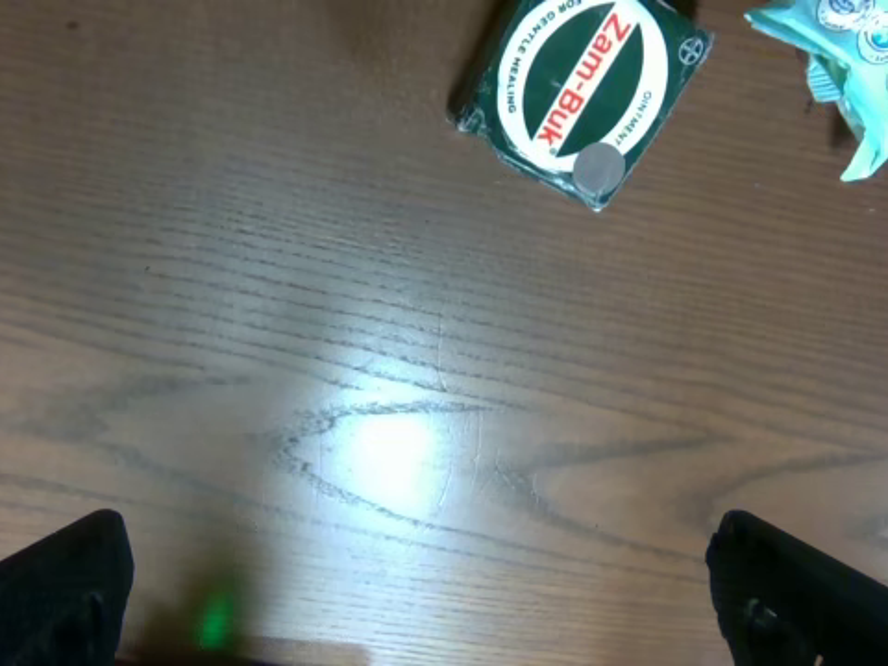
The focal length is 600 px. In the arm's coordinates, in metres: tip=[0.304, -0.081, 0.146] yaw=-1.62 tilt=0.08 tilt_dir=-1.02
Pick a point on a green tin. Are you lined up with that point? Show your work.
Green tin: at (581, 93)
Where the gripper would land: (389, 259)
Error right in the image ≈ 0.061 m
Error up in the image ≈ 0.063 m
Image right, in the arm's axes = (cos(yaw), sin(yaw)) = (cos(-1.62), sin(-1.62)) = (-0.049, -0.999)
Image up, in the arm's axes = (-sin(yaw), cos(yaw)) = (0.999, -0.049)
Move = error right × image right + error up × image up = 0.061 × (-0.049, -0.999) + 0.063 × (0.999, -0.049) = (0.060, -0.064) m
Target = tip + move = (0.304, -0.081) + (0.060, -0.064) = (0.364, -0.145) m
Distance to move = √(0.060² + (-0.064)²) = 0.088 m
Lined up (within 0.02 m)? 0.088 ≥ 0.02, so no
